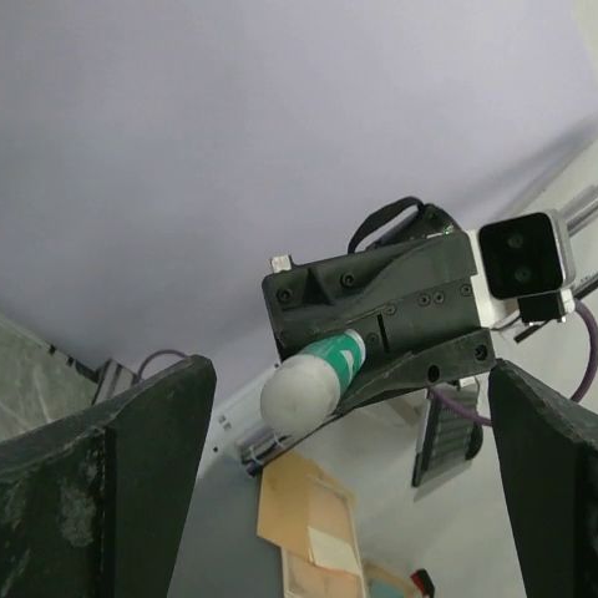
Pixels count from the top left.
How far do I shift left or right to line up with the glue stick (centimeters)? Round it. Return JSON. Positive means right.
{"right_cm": -1}
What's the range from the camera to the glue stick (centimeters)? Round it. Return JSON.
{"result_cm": 14}
